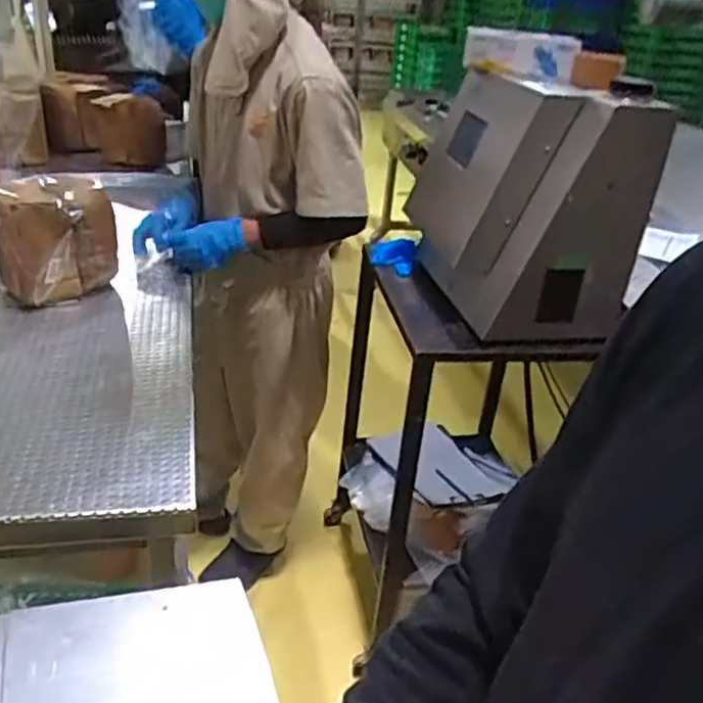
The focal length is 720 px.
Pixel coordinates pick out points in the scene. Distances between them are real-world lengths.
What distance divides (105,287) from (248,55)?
17.73 inches

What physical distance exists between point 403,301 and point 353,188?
233 millimetres

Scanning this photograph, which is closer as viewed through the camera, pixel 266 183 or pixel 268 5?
pixel 268 5

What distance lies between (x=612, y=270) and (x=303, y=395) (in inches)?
31.67

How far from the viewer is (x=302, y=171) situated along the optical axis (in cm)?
121.8

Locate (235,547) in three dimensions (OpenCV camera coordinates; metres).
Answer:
(-0.283, 0.477, 1.759)

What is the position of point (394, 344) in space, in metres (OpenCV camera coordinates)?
(0.107, -0.016, 1.783)

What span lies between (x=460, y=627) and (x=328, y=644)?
1606mm

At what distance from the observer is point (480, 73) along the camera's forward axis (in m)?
1.242

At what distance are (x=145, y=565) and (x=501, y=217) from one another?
1.175 metres

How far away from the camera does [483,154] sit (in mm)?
1317

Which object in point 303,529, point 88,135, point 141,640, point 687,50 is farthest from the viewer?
point 88,135

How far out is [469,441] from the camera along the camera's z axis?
6.091ft

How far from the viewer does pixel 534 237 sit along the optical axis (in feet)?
3.715

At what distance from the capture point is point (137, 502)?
2.626ft

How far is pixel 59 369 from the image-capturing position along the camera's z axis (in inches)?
40.08

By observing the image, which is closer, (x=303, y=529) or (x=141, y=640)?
(x=141, y=640)

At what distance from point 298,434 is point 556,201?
0.924 metres

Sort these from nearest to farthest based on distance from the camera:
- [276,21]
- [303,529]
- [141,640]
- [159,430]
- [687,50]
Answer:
[141,640], [159,430], [687,50], [276,21], [303,529]

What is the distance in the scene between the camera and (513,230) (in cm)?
116.0

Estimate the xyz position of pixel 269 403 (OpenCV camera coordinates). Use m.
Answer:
(-0.187, 0.118, 1.648)

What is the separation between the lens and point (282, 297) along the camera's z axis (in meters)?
1.429

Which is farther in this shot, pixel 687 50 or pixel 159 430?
pixel 687 50
